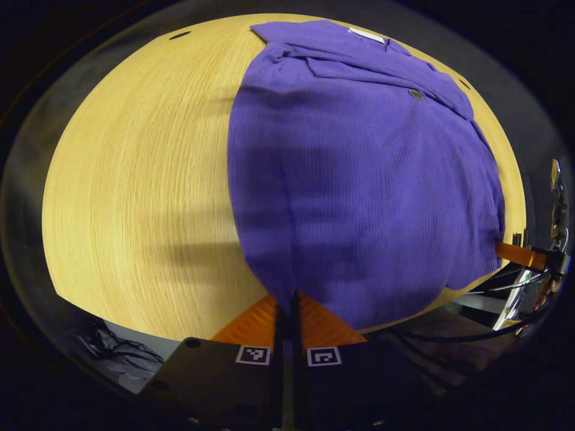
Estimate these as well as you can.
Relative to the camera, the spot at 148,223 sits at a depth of 142 mm.
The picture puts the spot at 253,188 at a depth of 147 mm.
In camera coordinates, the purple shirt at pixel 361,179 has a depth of 146 mm.
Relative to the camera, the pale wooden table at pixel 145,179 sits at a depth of 146 mm.
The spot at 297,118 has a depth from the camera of 153 mm.
